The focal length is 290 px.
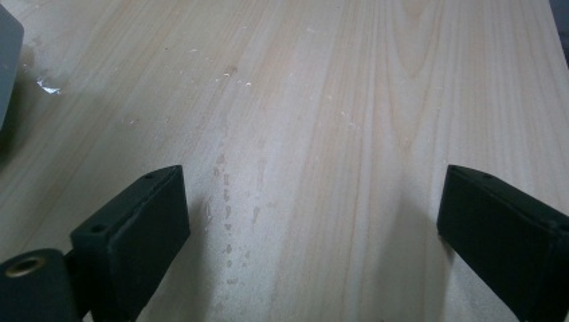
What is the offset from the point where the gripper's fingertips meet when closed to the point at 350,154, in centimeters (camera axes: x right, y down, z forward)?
(1.6, -1.0, 0.0)

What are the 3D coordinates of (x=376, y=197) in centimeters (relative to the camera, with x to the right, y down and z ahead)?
(3.3, 1.3, 10.5)

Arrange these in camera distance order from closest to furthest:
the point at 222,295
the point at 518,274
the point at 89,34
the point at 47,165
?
the point at 518,274 → the point at 222,295 → the point at 47,165 → the point at 89,34

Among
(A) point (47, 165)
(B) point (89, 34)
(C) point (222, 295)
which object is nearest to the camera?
(C) point (222, 295)

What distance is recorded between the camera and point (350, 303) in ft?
0.291

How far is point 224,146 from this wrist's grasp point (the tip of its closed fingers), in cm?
3.6

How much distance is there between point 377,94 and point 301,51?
0.042 meters

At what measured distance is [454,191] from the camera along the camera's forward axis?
8.2 cm

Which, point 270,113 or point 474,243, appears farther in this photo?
point 270,113

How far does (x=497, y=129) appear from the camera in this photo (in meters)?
0.120

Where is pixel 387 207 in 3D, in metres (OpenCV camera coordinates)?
(0.036, 0.016, 0.103)

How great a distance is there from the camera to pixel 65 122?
11.9 cm

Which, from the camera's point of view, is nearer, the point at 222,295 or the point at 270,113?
the point at 222,295

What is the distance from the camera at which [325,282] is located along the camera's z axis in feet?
0.300

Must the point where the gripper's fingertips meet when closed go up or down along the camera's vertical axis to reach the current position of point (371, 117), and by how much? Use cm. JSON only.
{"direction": "up", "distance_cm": 2.6}

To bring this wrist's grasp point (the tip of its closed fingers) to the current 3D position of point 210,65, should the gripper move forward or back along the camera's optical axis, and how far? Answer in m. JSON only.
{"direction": "forward", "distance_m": 0.022}

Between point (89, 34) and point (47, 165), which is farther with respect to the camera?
point (89, 34)

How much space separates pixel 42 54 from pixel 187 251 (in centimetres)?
12.3

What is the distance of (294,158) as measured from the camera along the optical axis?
0.113 metres

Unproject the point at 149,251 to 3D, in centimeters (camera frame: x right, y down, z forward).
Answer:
(-3.2, 2.1, 6.8)

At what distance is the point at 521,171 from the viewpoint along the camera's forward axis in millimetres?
111

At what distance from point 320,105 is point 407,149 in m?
0.040

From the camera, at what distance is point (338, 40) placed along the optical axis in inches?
5.69

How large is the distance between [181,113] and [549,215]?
4.76 inches

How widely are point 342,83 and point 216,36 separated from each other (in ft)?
0.222

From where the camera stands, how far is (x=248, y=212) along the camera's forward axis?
0.335ft

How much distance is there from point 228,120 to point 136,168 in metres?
0.040
